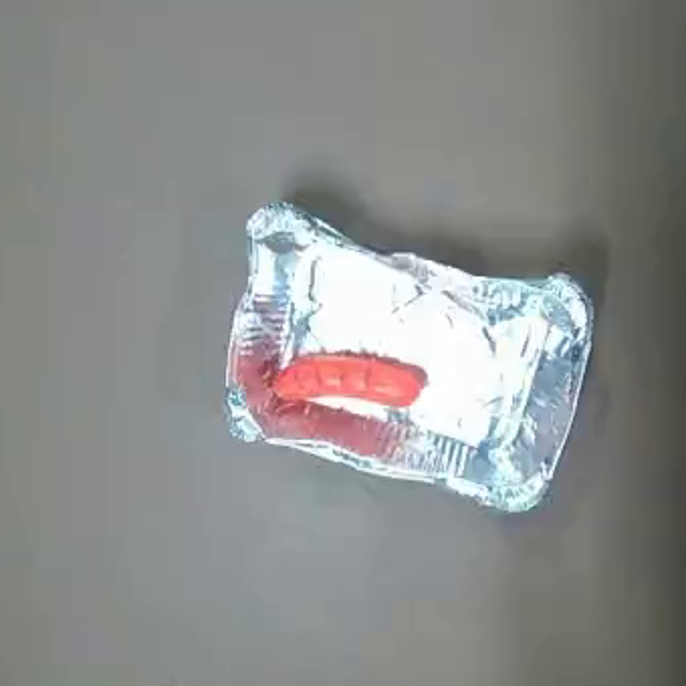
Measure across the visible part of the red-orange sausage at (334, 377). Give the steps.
True span ~ 10.1 cm
Edge pixels: (277, 374), (424, 383)
Span in pixels = sqrt((424 - 277)**2 + (383 - 374)**2) = 147 px
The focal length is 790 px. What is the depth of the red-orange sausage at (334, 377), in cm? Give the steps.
Depth = focal length * true span / span in pixels = 790 * 10.1 / 147 = 54.3 cm
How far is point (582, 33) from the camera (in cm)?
48.8
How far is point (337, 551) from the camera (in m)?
0.583
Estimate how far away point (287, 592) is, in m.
0.593
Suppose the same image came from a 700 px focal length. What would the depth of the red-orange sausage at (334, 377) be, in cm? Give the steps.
Depth = focal length * true span / span in pixels = 700 * 10.1 / 147 = 48.1 cm
